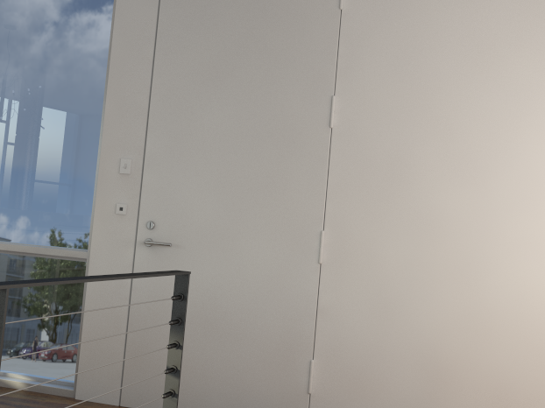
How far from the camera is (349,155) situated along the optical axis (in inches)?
132

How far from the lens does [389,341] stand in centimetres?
327

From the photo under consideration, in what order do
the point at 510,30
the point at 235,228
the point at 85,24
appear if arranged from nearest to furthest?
the point at 510,30 → the point at 235,228 → the point at 85,24

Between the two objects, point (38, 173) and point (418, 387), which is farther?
point (38, 173)

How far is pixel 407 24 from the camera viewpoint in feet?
10.9

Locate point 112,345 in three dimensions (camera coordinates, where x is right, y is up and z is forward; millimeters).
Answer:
(-738, -652, 3644)

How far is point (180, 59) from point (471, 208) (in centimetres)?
150

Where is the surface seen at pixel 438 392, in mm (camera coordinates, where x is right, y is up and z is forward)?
(682, -774, 3201)

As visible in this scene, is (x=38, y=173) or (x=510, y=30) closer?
(x=510, y=30)

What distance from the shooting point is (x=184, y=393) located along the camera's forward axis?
352 cm

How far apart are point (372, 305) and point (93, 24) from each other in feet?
6.38

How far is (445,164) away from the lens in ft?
10.6

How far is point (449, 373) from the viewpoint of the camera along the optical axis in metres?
3.19

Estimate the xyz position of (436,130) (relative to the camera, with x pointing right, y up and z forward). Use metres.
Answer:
(0.70, 0.31, 3.26)

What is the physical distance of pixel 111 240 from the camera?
368 cm

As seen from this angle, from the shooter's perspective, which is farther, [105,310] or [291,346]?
[105,310]

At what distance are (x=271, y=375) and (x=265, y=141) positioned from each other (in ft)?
3.37

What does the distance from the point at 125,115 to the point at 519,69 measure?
5.91 ft

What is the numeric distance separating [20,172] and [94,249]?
0.60m

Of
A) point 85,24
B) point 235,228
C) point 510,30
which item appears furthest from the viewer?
point 85,24

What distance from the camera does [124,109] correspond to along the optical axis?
12.1 feet

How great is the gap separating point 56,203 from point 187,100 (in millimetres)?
859

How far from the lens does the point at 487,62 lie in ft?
10.5
